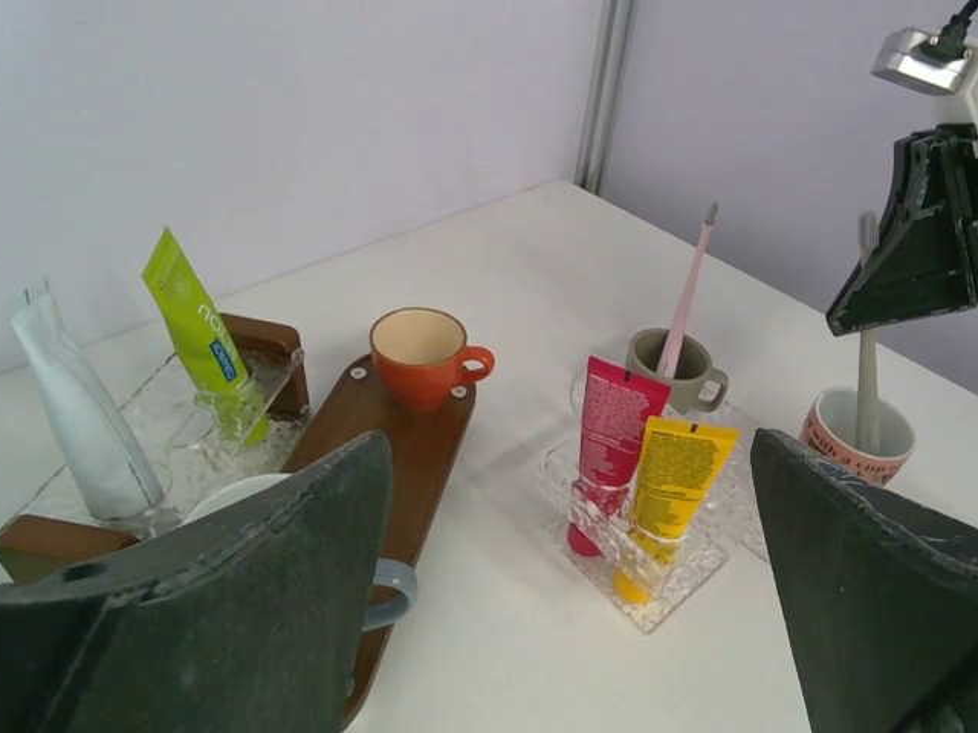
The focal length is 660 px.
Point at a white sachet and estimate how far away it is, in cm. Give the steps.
Location: (83, 414)
Opposite edges: (23, 296), (133, 515)
Size in pixels = sqrt((133 - 23)^2 + (515 - 296)^2) = 245 px
Real size: about 11.6 cm
Distance from the camera = focal length * real size / size in pixels = 660 * 11.6 / 245 = 31.2 cm
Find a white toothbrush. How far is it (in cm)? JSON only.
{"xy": [867, 368], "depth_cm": 42.3}
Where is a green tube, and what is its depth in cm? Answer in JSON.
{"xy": [191, 313], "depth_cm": 36.3}
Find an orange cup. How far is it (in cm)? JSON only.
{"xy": [422, 356], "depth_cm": 45.9}
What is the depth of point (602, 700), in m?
0.361
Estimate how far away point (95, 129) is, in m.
0.436
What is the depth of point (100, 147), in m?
0.443
